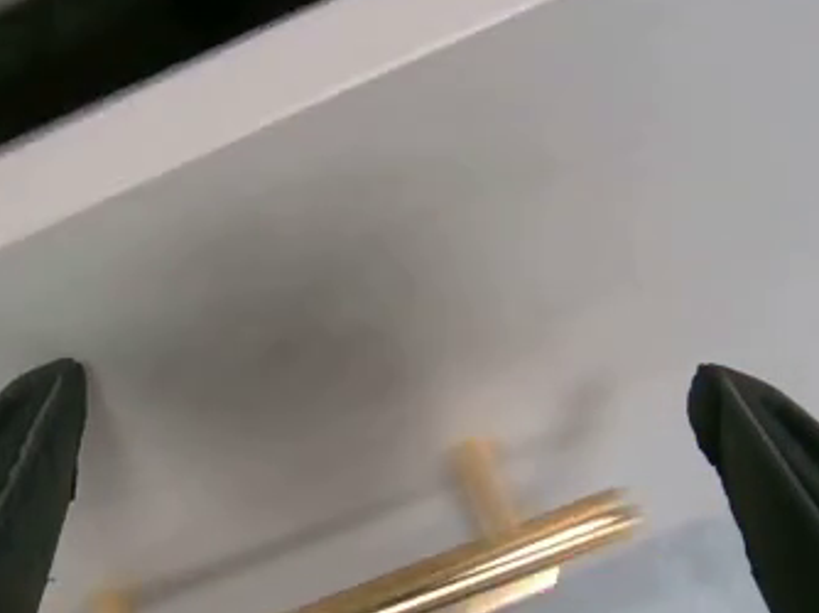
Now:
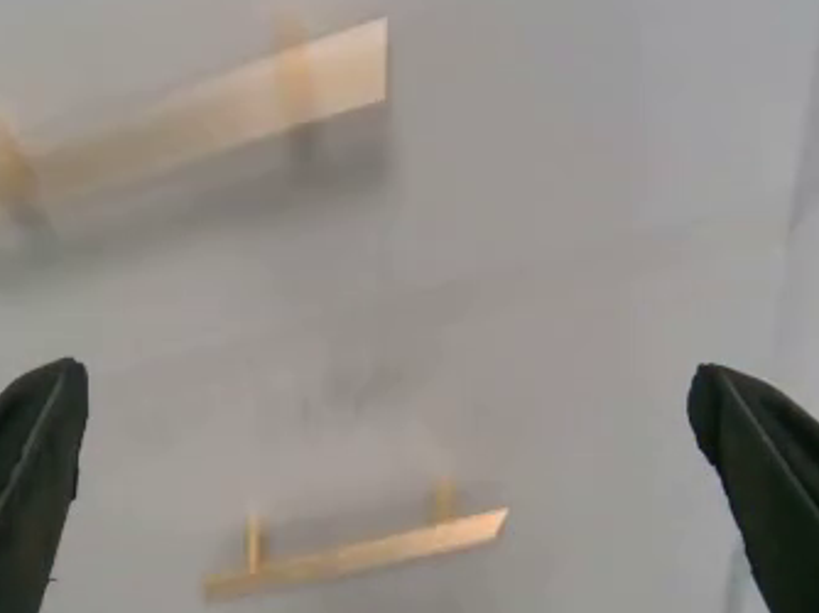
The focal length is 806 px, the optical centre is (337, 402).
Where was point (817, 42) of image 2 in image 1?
out of view
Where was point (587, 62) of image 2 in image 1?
out of view
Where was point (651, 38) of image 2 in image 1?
out of view
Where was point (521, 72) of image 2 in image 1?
out of view
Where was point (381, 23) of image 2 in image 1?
out of view
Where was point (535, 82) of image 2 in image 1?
out of view
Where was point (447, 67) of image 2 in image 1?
out of view
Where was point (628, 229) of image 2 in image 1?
out of view
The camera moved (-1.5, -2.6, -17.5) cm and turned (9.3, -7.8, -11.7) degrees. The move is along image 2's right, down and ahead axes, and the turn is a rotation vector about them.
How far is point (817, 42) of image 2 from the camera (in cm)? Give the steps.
Same point in image 1: out of view, so can't triangulate
Depth by eye ≈ 24.9 cm
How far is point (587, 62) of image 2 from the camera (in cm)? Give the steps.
Same point in image 1: out of view, so can't triangulate
Depth by eye ≈ 24.8 cm
